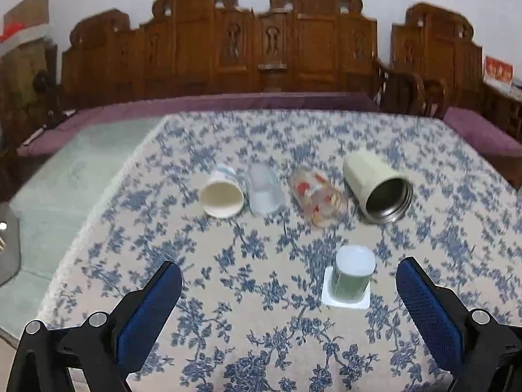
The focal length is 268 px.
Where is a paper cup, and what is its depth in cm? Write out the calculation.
Position in the image: (223, 195)
Edges: (199, 202), (239, 185)
Size in pixels = sqrt((239 - 199)^2 + (202 - 185)^2) = 43 px
True size ≈ 7.0 cm
Depth = focal length * true size / size in pixels = 268 * 7.0 / 43 = 43.6 cm
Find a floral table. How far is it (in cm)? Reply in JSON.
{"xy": [247, 326], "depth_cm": 27.8}
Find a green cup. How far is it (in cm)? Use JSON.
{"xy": [353, 270], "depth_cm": 27.8}
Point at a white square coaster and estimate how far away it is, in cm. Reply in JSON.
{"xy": [347, 305], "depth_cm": 30.4}
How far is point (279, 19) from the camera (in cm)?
126.4
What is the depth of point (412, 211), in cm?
45.2
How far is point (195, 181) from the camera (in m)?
0.511
